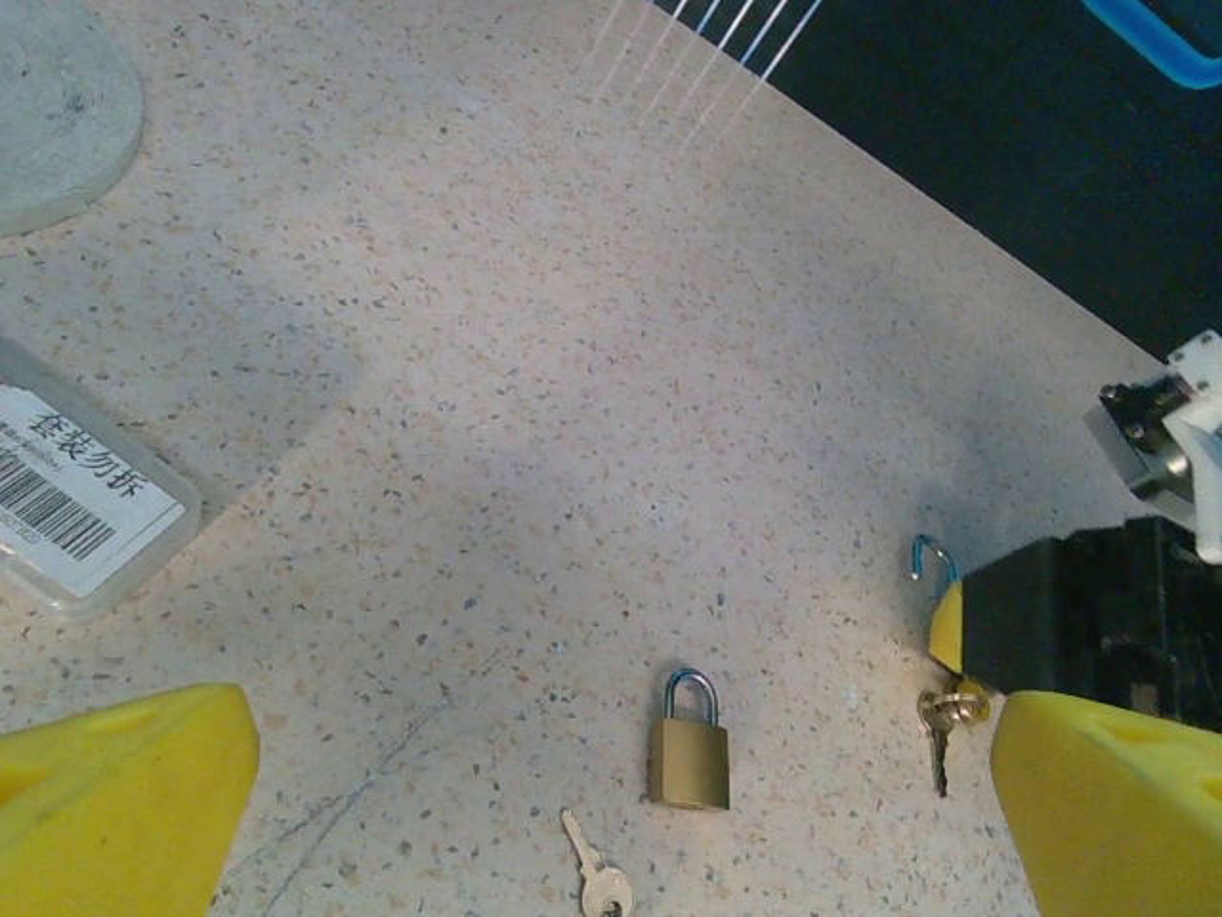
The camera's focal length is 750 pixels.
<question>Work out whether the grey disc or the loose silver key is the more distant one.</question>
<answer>The grey disc.</answer>
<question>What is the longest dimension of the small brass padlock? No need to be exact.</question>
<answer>45 mm.</answer>
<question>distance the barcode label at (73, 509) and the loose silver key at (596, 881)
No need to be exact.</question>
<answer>163 mm.</answer>
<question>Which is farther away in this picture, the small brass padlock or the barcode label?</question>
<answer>The small brass padlock.</answer>
